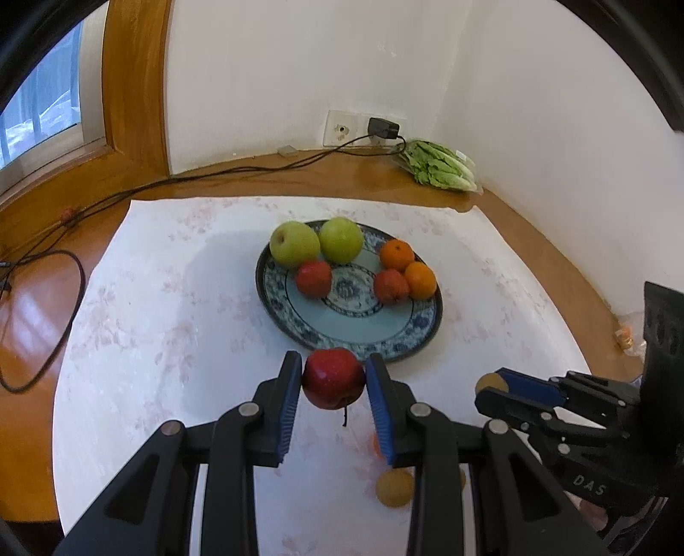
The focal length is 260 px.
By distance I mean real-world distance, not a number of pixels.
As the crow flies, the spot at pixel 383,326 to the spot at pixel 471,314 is 12 cm.
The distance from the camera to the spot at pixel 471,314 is 26 cm.
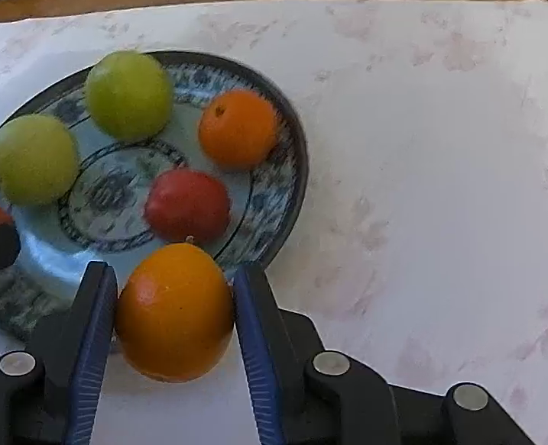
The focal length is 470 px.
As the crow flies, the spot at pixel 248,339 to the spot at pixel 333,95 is 18 cm.
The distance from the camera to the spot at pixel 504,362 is 16 cm.
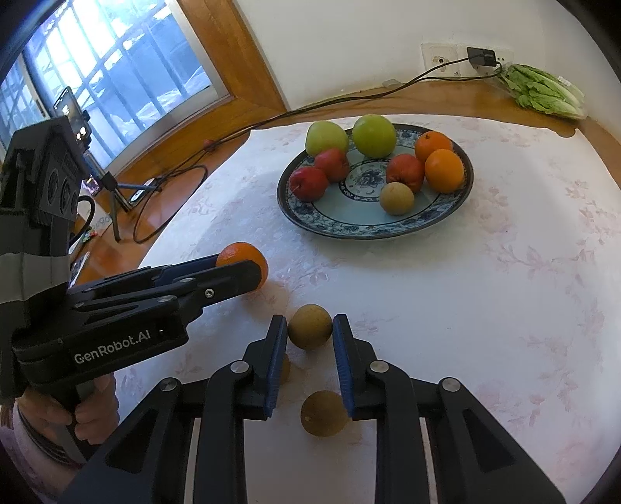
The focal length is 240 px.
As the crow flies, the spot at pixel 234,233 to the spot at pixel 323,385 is 17 cm.
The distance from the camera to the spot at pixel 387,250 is 16 cm.
